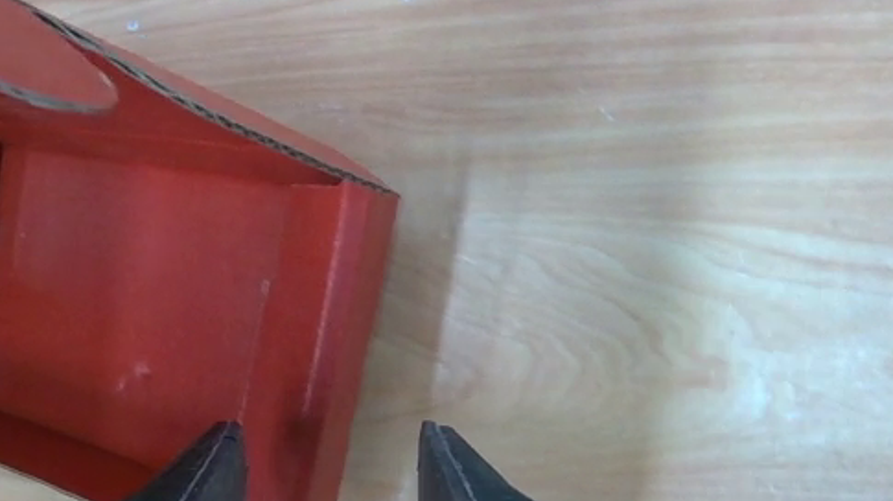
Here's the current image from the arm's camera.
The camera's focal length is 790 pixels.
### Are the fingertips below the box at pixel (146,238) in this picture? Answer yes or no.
yes

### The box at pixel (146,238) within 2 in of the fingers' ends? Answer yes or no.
no

